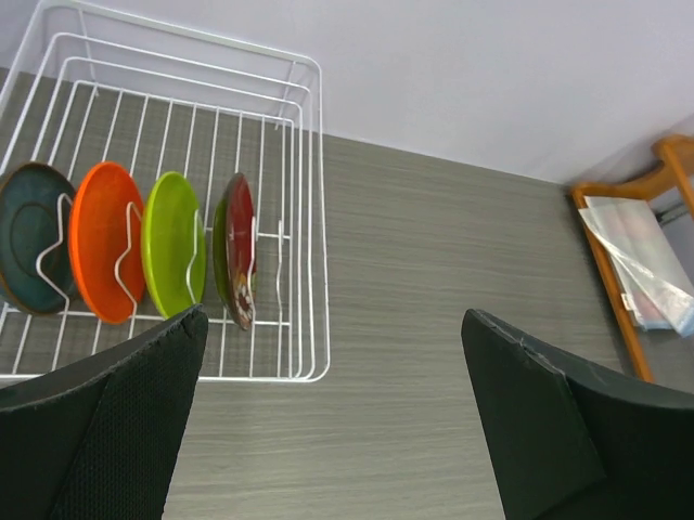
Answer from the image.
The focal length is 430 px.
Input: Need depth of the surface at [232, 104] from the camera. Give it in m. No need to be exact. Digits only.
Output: 0.57
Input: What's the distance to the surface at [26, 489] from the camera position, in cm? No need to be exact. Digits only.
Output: 6
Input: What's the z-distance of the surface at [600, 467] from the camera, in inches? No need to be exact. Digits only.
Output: 3
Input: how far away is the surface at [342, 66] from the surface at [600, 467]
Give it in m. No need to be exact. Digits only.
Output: 0.54
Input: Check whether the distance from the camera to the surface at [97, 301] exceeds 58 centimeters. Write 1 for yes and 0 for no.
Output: 0
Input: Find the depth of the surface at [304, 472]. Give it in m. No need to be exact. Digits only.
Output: 0.44
